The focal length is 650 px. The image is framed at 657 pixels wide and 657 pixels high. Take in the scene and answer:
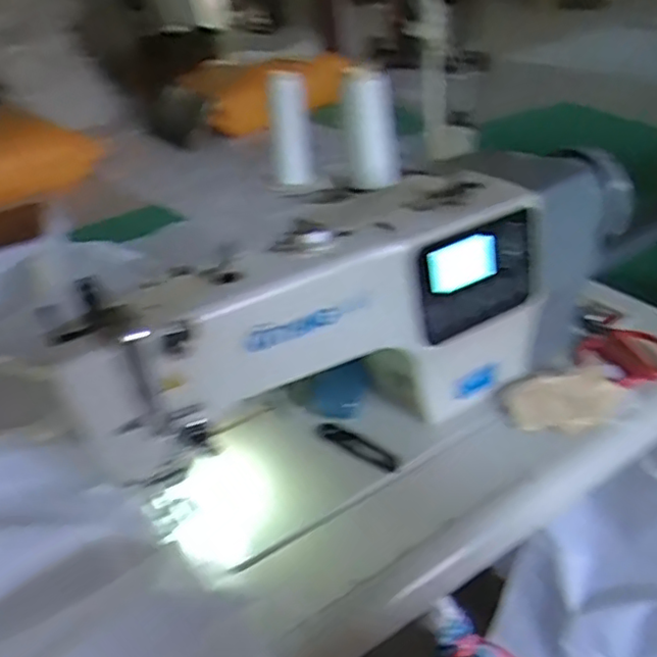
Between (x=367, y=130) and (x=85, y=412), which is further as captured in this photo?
(x=367, y=130)

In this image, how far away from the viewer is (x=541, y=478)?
0.644 meters

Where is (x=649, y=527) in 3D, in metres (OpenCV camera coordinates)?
(0.435, 0.270, 0.845)

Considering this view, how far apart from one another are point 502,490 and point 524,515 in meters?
0.032

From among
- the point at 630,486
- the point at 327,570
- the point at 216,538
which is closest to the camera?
the point at 327,570

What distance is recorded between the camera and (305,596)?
539 millimetres

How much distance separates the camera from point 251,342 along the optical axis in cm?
53.9

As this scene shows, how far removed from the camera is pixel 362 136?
3.294 ft

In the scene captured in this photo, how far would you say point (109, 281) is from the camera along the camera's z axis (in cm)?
209.5

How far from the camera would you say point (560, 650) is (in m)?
0.827

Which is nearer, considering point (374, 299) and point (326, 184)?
point (374, 299)

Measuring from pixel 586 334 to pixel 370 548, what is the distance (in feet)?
1.333

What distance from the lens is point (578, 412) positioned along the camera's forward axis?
0.675 meters

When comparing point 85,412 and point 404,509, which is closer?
point 85,412

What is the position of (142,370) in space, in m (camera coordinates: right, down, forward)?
(-0.138, 0.032, 0.487)

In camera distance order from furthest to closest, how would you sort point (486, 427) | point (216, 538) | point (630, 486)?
point (630, 486) > point (216, 538) > point (486, 427)

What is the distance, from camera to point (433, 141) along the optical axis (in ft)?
3.425

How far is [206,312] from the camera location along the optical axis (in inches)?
19.78

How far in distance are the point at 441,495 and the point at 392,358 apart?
5.62 inches

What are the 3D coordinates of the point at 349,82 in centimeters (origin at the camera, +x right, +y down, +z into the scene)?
(3.3, -37.2, 99.8)

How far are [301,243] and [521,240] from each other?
0.230 metres

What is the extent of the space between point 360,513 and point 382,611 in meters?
0.087

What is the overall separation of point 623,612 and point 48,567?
68.5 centimetres
